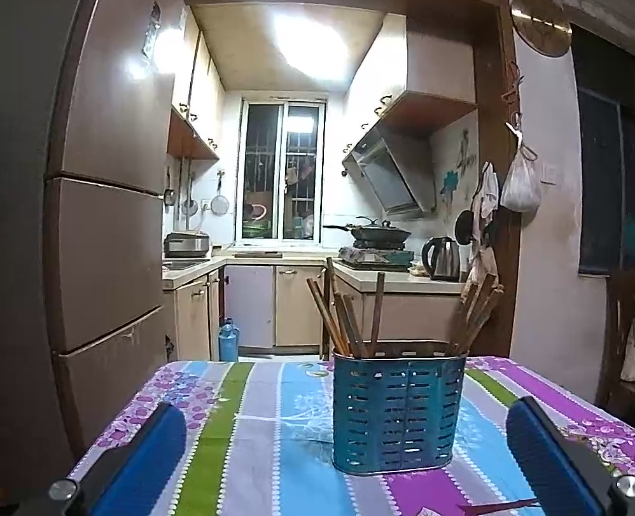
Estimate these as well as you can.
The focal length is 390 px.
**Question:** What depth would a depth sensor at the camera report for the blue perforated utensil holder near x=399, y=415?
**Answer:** around 1.3 ft

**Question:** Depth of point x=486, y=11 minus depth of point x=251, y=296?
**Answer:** around -5.4 ft

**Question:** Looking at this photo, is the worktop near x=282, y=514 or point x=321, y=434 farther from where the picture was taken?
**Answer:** point x=321, y=434

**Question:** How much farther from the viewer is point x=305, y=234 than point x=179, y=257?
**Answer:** around 2.2 ft

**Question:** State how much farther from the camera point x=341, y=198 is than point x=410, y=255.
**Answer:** around 4.4 ft

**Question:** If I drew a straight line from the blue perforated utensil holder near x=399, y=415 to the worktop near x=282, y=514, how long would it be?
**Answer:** around 0.5 ft

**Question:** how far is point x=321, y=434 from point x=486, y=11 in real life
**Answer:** around 6.0 ft

